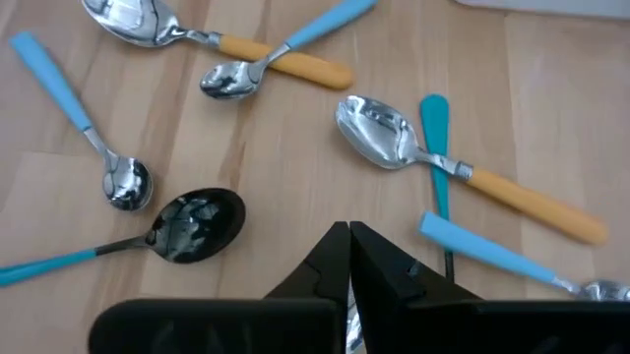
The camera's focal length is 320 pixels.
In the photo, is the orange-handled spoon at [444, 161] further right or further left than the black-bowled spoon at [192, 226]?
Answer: right
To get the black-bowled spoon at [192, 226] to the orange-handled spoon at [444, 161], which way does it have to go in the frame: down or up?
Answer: up
